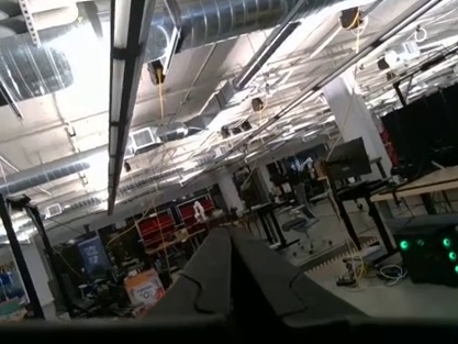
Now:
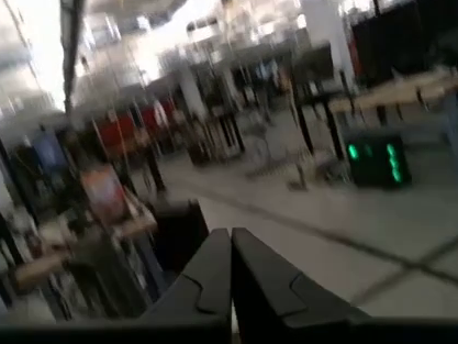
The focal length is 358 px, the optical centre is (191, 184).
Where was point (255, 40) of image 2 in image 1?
[286, 134]
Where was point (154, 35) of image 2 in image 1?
[191, 139]
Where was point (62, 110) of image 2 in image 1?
[105, 212]
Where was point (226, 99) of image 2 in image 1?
[263, 192]
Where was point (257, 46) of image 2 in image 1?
[289, 140]
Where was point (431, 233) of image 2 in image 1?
out of view
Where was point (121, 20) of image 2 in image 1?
[161, 128]
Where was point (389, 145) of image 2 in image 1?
[445, 239]
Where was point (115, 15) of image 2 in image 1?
[156, 125]
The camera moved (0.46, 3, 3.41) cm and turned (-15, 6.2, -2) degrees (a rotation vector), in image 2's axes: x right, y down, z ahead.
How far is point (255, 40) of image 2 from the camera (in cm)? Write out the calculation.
Same point in image 1: (286, 134)
Lens distortion: small
Without the rotation = (286, 134) rotated by (15, -6.2, 2) degrees = (254, 38)
Parallax in y = 38 - 40 = -2 px, too small to triangulate
Depth ~ 511.5 cm
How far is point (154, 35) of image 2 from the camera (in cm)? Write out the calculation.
Same point in image 1: (191, 139)
Lens distortion: small
Without the rotation = (191, 139) rotated by (15, -6.2, 2) degrees = (154, 37)
Parallax in y = 37 - 35 = 2 px, too small to triangulate
Depth ~ 507.2 cm
